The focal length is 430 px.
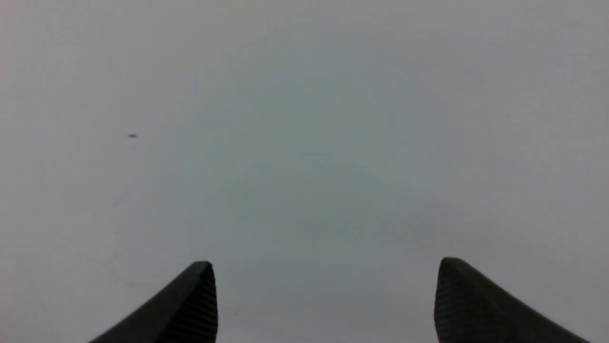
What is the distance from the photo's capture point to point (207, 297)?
108 millimetres

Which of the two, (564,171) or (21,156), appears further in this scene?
(21,156)

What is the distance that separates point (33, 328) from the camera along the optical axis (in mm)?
394

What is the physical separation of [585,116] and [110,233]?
309mm

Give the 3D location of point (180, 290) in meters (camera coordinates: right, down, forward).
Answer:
(-0.030, 0.025, 0.098)

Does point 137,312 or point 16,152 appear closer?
point 137,312

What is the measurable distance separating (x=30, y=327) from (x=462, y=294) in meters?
0.431

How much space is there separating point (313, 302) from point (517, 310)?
21.2cm

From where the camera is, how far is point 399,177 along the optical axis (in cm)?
26.3

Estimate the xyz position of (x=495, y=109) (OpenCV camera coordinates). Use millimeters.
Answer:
(102, -39, 244)

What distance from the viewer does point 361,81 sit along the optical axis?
0.816 feet

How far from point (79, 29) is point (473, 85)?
24.3 cm

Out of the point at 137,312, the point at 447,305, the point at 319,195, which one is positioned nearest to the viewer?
the point at 137,312

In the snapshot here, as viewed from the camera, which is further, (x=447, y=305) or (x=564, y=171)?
(x=564, y=171)

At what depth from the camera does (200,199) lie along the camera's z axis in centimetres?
28.5

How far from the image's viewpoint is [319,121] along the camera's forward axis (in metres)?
0.255

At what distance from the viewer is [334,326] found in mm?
288

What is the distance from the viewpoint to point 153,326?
0.274 feet

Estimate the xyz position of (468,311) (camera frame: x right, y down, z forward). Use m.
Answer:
(0.034, 0.029, 0.096)

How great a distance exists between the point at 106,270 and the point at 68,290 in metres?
0.051

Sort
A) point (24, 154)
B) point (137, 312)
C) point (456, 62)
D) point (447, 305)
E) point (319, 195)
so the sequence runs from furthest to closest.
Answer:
point (24, 154), point (319, 195), point (456, 62), point (447, 305), point (137, 312)

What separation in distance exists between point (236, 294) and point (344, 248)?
0.083 m

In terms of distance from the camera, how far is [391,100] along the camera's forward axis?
0.822 feet
